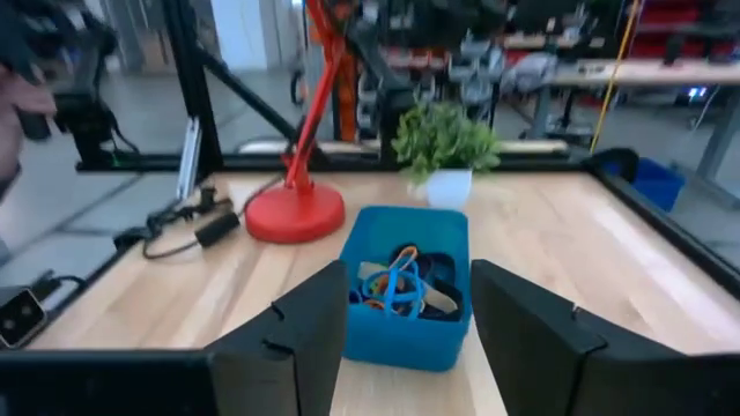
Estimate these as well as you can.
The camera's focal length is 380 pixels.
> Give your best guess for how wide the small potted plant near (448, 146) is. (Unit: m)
About 0.132 metres.
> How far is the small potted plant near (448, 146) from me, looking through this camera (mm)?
About 517 millimetres.
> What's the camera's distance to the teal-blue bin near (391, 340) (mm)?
About 315 millimetres.
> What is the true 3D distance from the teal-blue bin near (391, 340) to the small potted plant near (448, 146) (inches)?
About 11.7 inches.
